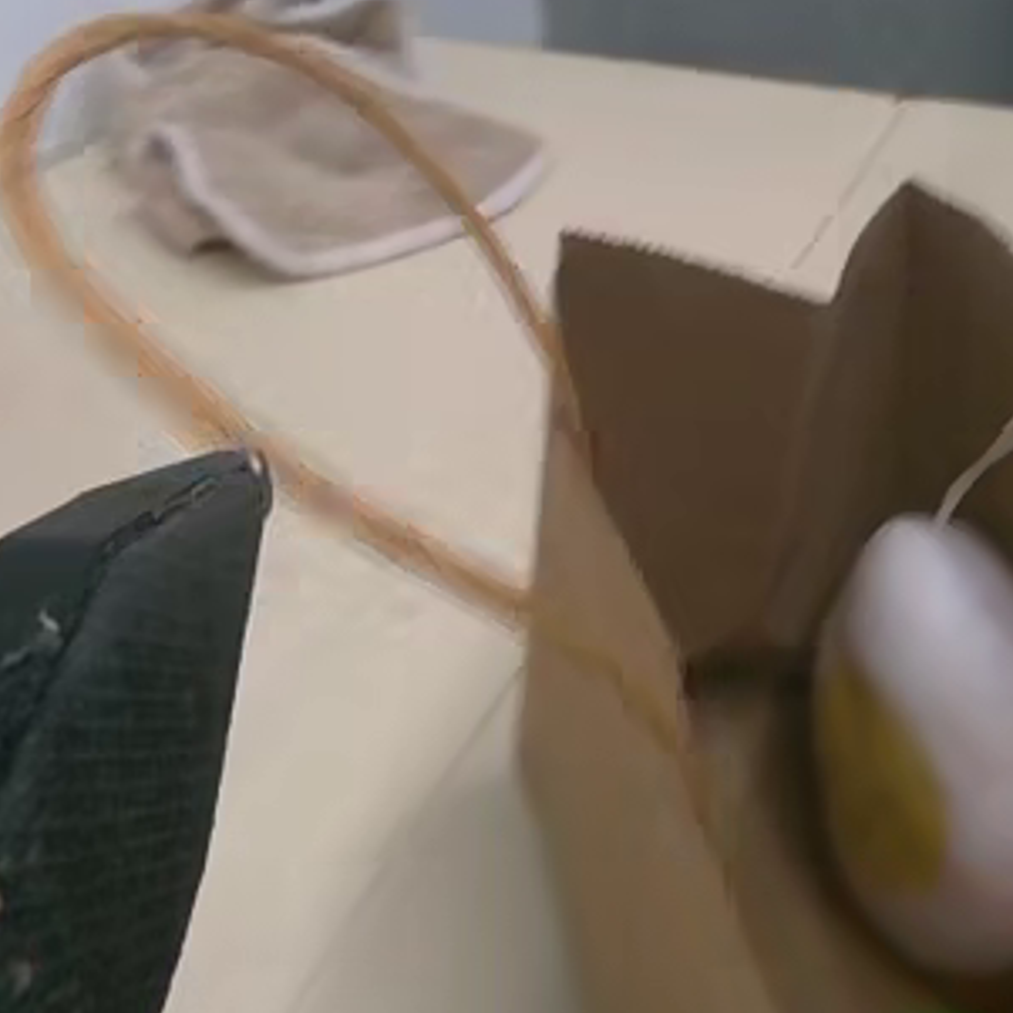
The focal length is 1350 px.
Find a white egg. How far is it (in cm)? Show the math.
Position in the image: (954, 772)
Endpoints: (902, 518), (997, 969)
Apparent span = √((997 − 902)² + (969 − 518)²) = 461 px
Physical span ≈ 9.0 cm
Distance from the camera = focal length × physical span ÷ apparent span = 1350 × 9.0 ÷ 461 = 26.4 cm
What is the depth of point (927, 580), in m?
0.261
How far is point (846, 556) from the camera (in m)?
0.307
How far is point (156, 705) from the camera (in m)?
0.076
